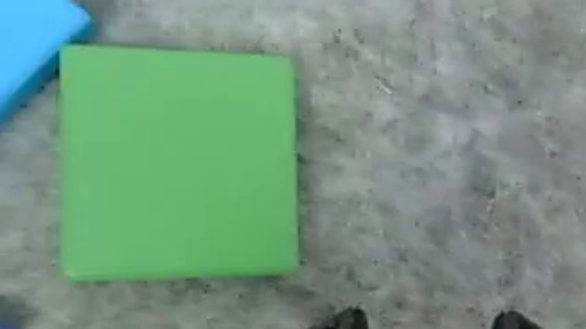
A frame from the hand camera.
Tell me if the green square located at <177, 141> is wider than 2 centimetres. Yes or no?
Yes

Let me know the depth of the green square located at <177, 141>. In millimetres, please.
128 millimetres

